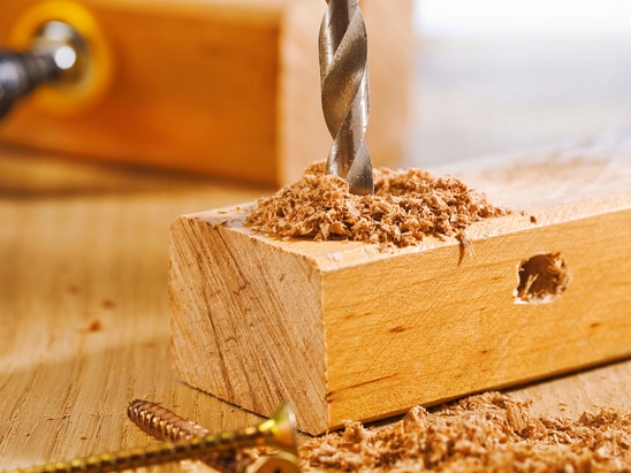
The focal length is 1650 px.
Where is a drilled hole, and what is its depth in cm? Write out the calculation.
Position in the image: (541, 279)
Opposite edges: (516, 299), (563, 261)
Apparent size = sqrt((563 - 516)**2 + (299 - 261)**2) = 60 px
Physical size ~ 1.0 cm
Distance = focal length * physical size / apparent size = 1650 * 1.0 / 60 = 27.5 cm
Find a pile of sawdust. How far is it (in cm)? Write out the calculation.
Position in the image: (374, 213)
Opposite edges: (248, 215), (506, 211)
Apparent size = sqrt((506 - 248)**2 + (215 - 211)**2) = 258 px
Physical size ~ 4.1 cm
Distance = focal length * physical size / apparent size = 1650 * 4.1 / 258 = 26.2 cm
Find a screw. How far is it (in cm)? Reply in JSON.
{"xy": [146, 456], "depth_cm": 23.4}
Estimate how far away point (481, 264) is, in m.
0.263
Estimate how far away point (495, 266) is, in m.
0.265
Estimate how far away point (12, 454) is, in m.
0.255
